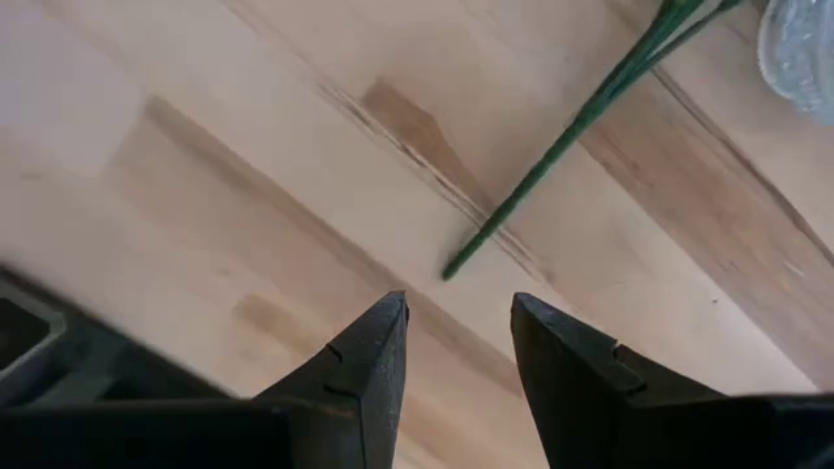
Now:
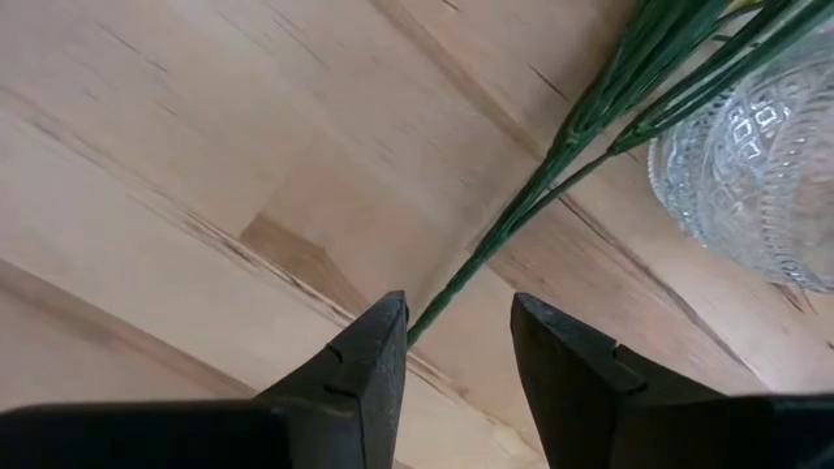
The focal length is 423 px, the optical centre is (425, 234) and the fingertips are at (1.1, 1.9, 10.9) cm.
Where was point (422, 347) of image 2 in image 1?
[515, 223]
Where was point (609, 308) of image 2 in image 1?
[706, 204]
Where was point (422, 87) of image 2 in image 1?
out of view
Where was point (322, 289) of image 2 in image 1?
[429, 157]
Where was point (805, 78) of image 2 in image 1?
out of view
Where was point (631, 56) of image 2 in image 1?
out of view
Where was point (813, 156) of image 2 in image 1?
out of view
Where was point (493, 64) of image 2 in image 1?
out of view
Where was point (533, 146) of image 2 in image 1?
[632, 19]
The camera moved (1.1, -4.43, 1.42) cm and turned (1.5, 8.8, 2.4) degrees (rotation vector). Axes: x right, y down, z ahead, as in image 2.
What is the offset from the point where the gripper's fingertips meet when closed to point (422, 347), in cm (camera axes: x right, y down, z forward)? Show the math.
In image 1: (515, 223)
Lens distortion: small
Corrected for the turn = (515, 223) rotated by (-1.5, -8.8, -2.4) degrees = (448, 232)
Parallax in y = 232 - 347 = -115 px
Pixels from centre = 232 - 234 = -2 px
Depth = (focal length · move down - pixels from centre · move ahead) / parallax = (423 · (-4.43) - (-2) · 1.42) / (-115) = (-1873.89 - (-2.84)) / (-115) = -1871.05 / (-115) = 16.3 cm
Right of the camera = (x - centre x) · depth / focal length = (422 - 425) · 16.3 / 423 = -0.1 cm
Down from the camera = (y - centre y) · depth / focal length = (347 - 234) · 16.3 / 423 = 4.4 cm
Offset = (right, down, depth) - fingertips = (-0.1, 4.4, 16.3) - (1.1, 1.9, 10.9) = (-1.2, 2.5, 5.4) cm
Between the fingers? no
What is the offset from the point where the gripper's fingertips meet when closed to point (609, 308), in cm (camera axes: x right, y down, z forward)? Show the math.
In image 1: (706, 204)
Lens distortion: small
Corrected for the turn = (706, 204) rotated by (-1.5, -8.8, -2.4) degrees = (619, 208)
Parallax in y = 208 - 308 = -100 px
Pixels from centre = 208 - 234 = -26 px
Depth = (focal length · move down - pixels from centre · move ahead) / parallax = (423 · (-4.43) - (-26) · 1.42) / (-100) = (-1873.89 - (-36.92)) / (-100) = -1836.97 / (-100) = 18.4 cm
Right of the camera = (x - centre x) · depth / focal length = (609 - 425) · 18.4 / 423 = 8.0 cm
Down from the camera = (y - centre y) · depth / focal length = (308 - 234) · 18.4 / 423 = 3.2 cm
Offset = (right, down, depth) - fingertips = (8.0, 3.2, 18.4) - (1.1, 1.9, 10.9) = (6.9, 1.3, 7.5) cm
Between the fingers? no
